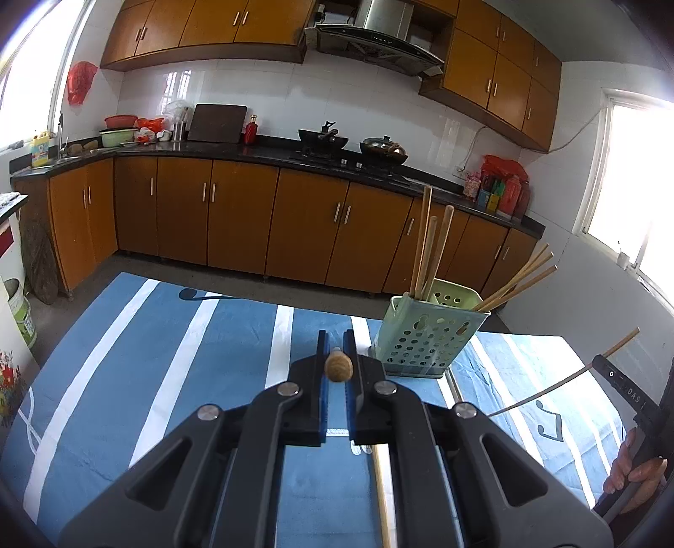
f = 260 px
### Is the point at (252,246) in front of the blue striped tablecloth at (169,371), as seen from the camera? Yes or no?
no

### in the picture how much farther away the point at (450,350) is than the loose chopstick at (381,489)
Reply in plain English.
Measured from the camera, the point at (450,350) sits behind the loose chopstick at (381,489) by 14.2 cm.

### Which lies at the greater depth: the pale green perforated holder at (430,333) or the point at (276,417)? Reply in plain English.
Of the pale green perforated holder at (430,333) and the point at (276,417), the one with the larger depth is the pale green perforated holder at (430,333).

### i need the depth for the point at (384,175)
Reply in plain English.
In this image, the depth of the point at (384,175) is roughly 144.5 cm.

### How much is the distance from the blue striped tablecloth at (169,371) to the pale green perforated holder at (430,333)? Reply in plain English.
The pale green perforated holder at (430,333) lies at a distance from the blue striped tablecloth at (169,371) of about 34.8 cm.

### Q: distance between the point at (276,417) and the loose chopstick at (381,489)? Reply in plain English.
The distance from the point at (276,417) to the loose chopstick at (381,489) is 24.4 cm.

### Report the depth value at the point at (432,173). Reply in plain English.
Relative to the camera, the point at (432,173) sits at a depth of 185.3 cm.

